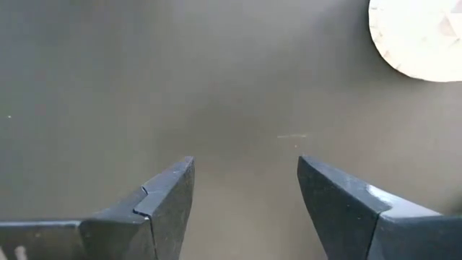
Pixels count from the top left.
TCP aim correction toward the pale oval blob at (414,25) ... 12.5 cm to the right, 6.8 cm up.
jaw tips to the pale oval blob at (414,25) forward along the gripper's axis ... 9.2 cm.
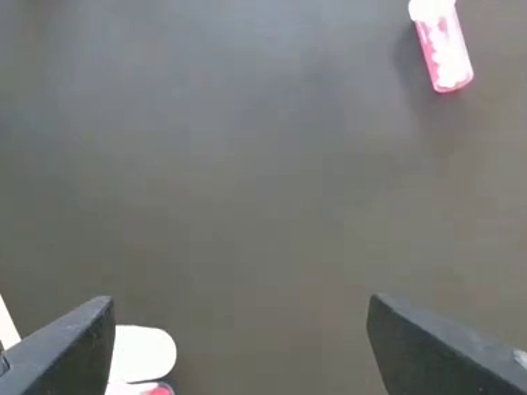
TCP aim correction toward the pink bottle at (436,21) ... 13.1 cm to the right, 9.0 cm up.
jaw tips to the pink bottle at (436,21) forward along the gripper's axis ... 21.6 cm.
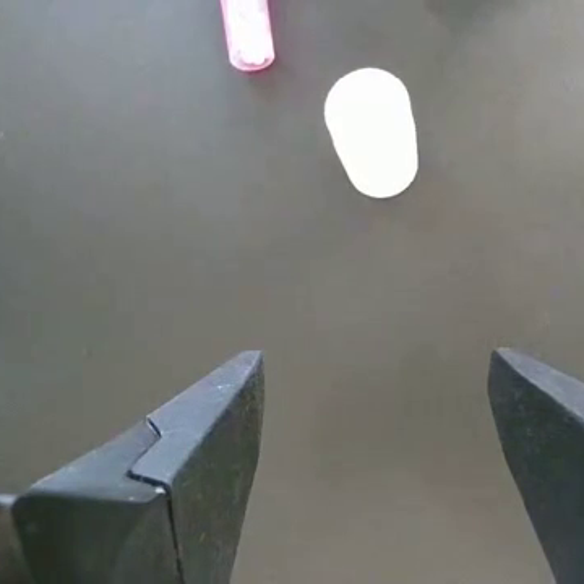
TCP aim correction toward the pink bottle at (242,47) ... 5.9 cm to the left, 7.8 cm up.
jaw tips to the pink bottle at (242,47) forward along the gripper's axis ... 18.7 cm.
